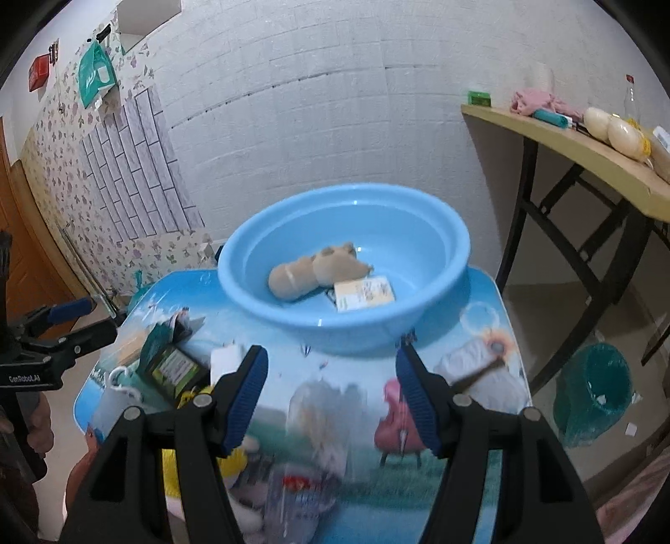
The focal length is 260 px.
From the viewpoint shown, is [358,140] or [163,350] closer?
[163,350]

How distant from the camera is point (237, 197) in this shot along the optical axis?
780 mm

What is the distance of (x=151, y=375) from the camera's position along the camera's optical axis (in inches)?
8.97

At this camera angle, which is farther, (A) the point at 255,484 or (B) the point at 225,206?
(B) the point at 225,206

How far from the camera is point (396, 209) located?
0.32m

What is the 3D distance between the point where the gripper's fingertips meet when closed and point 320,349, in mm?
128

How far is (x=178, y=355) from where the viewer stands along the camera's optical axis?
24.7cm

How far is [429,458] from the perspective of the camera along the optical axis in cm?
15.6

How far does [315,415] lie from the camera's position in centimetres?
17.2

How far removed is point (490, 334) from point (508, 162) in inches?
25.09

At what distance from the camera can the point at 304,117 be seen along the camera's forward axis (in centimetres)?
59.1

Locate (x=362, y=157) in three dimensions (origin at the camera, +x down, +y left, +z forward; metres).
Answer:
(-0.347, -0.082, 0.653)

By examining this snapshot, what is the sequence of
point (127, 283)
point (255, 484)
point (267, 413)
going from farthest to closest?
point (127, 283) → point (267, 413) → point (255, 484)

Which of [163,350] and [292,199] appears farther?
[292,199]

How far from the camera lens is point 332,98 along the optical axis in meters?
0.55

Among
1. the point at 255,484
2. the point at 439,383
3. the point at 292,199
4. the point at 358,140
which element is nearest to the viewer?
the point at 439,383

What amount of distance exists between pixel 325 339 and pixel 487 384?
0.14 m

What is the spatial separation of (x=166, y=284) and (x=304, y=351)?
0.34m

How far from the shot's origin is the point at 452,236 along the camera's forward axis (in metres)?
0.23

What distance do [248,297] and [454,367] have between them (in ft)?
0.57

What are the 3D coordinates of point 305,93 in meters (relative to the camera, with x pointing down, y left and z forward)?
(-0.498, 0.071, 0.544)

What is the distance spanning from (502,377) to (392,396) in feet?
0.32

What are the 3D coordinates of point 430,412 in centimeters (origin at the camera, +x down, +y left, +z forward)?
(4.2, -3.2, 7.1)

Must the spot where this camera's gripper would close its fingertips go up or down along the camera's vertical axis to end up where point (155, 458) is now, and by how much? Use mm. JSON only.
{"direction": "down", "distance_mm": 18}

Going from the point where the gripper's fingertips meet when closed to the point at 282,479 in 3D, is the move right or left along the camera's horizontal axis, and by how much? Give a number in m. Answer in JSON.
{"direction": "left", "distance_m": 0.034}

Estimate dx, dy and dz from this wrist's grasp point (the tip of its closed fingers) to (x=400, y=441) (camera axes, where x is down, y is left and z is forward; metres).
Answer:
(0.092, -0.054, 0.044)

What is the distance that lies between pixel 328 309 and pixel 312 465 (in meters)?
0.17
